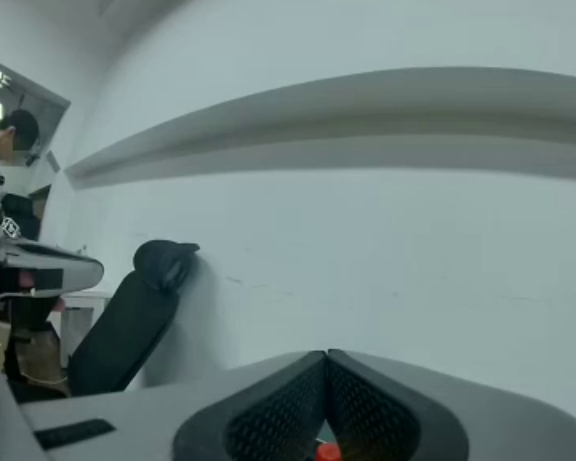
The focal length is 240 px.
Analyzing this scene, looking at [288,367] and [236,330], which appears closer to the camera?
[288,367]

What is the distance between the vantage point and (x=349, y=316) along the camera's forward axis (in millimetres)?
521

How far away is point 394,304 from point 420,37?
607mm

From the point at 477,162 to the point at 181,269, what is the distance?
0.905 metres

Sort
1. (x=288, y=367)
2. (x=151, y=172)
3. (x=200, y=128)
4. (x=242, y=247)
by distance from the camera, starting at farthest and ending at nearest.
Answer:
(x=151, y=172)
(x=200, y=128)
(x=242, y=247)
(x=288, y=367)

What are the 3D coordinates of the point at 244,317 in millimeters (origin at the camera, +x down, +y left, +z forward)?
(245, 128, 667)

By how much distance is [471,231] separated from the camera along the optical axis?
42.6 cm

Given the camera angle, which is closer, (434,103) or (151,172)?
(434,103)

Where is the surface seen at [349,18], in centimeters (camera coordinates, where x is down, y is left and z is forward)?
(-57.8, -14.5, 51.7)

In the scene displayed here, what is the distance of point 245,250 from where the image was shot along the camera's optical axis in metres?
0.716

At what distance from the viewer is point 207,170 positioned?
2.952ft

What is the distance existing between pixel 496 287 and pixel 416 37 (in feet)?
1.891

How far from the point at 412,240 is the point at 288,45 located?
0.628m

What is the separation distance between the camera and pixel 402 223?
0.508m

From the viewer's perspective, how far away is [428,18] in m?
0.402

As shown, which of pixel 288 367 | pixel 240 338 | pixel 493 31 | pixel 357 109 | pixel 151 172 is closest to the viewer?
pixel 288 367

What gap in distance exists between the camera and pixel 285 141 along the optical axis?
0.737 metres

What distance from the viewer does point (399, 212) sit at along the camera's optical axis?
1.697ft

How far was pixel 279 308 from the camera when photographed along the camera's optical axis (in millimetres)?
617

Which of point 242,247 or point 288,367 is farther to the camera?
point 242,247

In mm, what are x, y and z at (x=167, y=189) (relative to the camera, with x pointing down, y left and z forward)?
(-176, 529, 1019)

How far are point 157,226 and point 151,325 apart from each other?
56.7 cm

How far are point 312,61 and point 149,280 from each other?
0.762 meters
